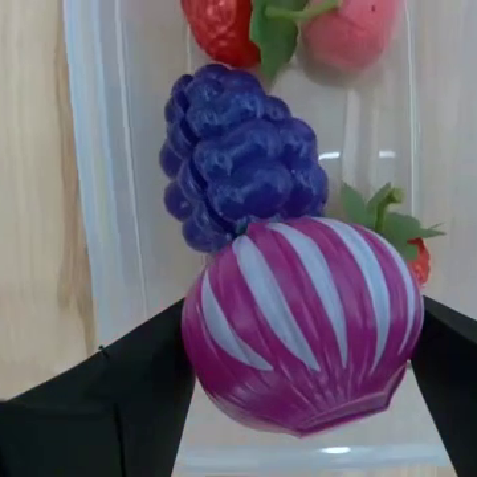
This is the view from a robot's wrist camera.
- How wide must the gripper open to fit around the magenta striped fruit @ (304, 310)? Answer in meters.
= 0.043
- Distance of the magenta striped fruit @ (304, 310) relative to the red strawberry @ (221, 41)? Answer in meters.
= 0.093
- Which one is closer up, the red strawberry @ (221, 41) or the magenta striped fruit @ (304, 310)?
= magenta striped fruit
